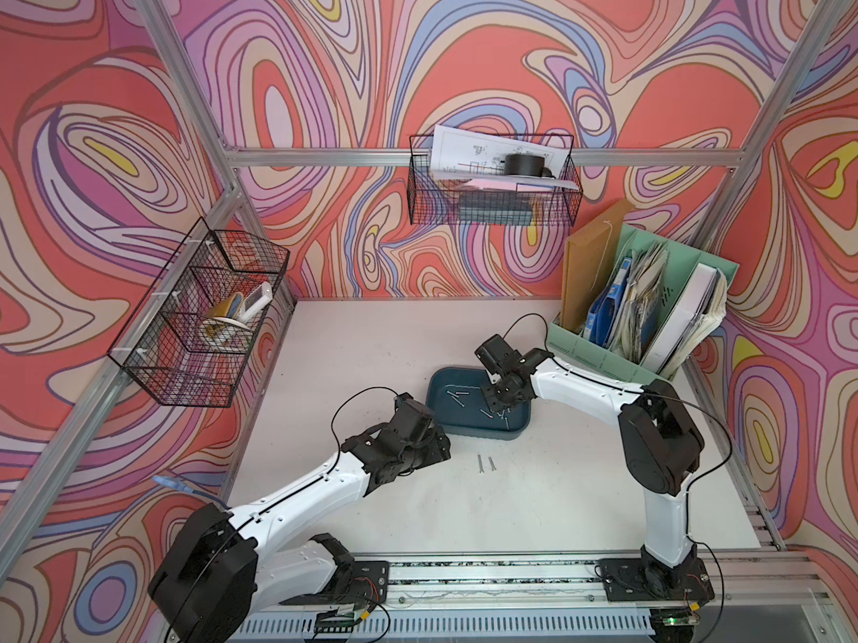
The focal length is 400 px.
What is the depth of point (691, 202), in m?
1.021
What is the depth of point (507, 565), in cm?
78.3
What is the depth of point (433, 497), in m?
0.854
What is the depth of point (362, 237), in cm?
110.1
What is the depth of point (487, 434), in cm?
93.7
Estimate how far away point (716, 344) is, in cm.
104.9
